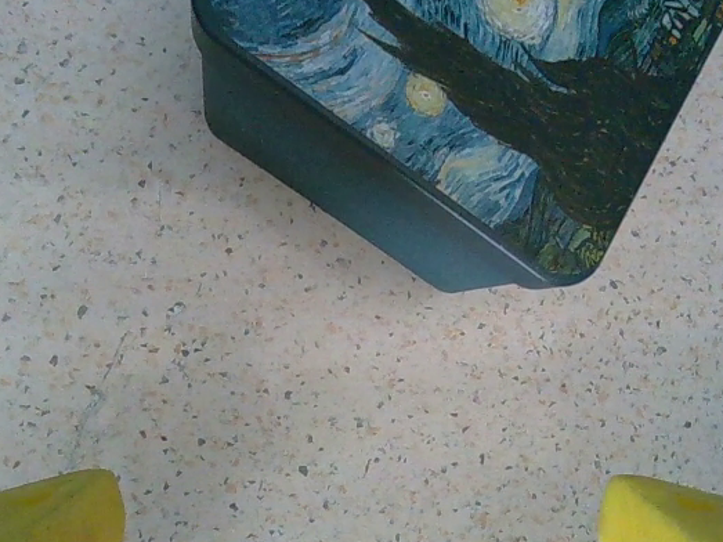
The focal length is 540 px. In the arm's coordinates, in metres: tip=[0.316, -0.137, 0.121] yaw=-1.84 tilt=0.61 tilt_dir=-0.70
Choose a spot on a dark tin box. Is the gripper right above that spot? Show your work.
Dark tin box: pixel (479, 119)
Spot straight below the gripper: (276, 418)
Error right in the image ≈ 0.042 m
Error up in the image ≈ 0.086 m
Image right, in the arm's axes = (cos(yaw), sin(yaw)) = (cos(-1.84), sin(-1.84)) = (-0.266, -0.964)
Image up, in the arm's axes = (-sin(yaw), cos(yaw)) = (0.964, -0.266)
Move = error right × image right + error up × image up = 0.042 × (-0.266, -0.964) + 0.086 × (0.964, -0.266) = (0.072, -0.063) m
Target = tip + move = (0.316, -0.137) + (0.072, -0.063) = (0.388, -0.200) m
Distance to move = √(0.072² + (-0.063)²) = 0.096 m
Lined up (within 0.02 m)? 0.096 ≥ 0.02, so no
